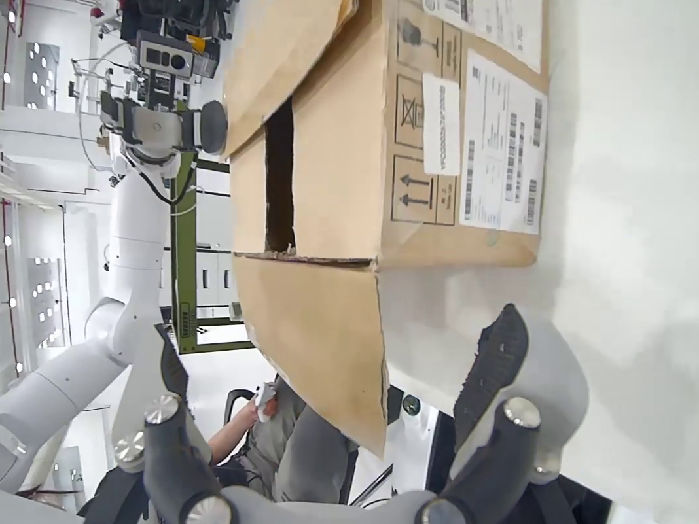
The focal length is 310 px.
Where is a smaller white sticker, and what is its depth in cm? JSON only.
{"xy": [441, 96], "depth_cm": 16.4}
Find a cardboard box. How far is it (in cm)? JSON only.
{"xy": [397, 148], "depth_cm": 15.6}
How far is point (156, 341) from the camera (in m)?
0.105
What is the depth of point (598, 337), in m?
0.204
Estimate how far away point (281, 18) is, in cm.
21.3
